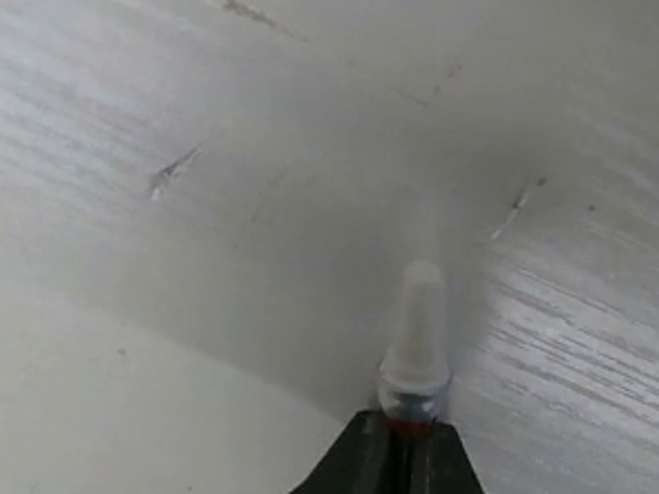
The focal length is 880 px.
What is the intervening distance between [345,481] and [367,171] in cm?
4.4

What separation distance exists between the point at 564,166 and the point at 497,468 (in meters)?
0.057

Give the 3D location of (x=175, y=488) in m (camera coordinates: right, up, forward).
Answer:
(-0.027, -0.043, 0.157)

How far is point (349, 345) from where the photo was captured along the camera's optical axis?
140mm

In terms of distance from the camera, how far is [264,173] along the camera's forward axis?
12.7 centimetres

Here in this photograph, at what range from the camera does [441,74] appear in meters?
0.119

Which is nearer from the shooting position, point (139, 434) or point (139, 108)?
point (139, 108)

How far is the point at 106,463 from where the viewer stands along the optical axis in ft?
0.508

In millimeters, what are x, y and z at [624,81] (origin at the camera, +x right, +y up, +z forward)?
(40, 22, 117)

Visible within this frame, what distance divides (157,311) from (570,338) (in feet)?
0.213

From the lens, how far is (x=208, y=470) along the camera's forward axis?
15.4cm

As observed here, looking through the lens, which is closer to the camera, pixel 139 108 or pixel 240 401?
pixel 139 108

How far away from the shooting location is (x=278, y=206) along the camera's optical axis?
129mm

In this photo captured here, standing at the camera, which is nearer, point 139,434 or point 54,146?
point 54,146

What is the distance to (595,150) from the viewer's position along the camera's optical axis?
0.122 meters

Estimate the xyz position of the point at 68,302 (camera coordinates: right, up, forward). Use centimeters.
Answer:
(-4.0, -0.9, 13.9)

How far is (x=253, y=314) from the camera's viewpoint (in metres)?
0.138

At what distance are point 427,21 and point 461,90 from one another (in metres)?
0.010

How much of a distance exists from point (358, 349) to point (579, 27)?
0.059 meters

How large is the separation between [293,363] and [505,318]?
0.114ft

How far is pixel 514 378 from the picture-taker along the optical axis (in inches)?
5.55
